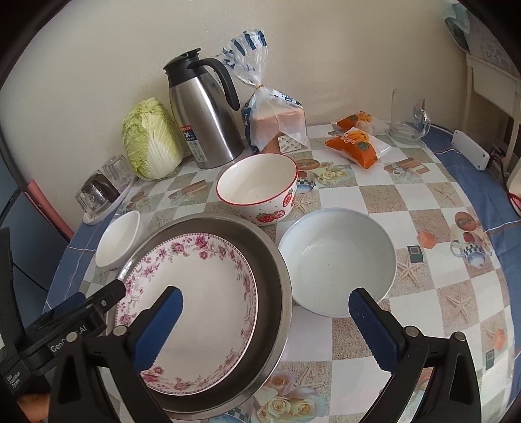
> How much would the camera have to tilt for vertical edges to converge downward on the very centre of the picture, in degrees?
about 46 deg
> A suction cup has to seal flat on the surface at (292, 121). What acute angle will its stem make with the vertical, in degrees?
about 87 deg
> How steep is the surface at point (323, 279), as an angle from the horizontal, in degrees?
about 7 deg
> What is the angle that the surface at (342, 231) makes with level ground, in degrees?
about 53 deg
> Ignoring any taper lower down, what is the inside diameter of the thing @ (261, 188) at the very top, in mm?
about 106 mm
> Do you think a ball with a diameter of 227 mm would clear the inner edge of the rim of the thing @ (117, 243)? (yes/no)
no
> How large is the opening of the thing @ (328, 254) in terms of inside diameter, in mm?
about 99 mm
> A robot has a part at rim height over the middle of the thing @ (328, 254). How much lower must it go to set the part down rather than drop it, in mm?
about 40 mm
